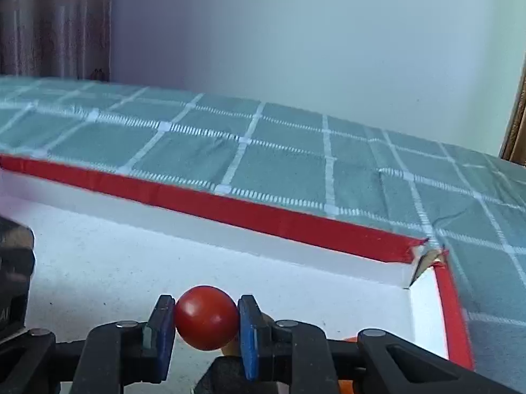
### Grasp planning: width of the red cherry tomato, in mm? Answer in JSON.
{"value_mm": 21}

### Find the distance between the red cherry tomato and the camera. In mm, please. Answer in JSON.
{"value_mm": 126}

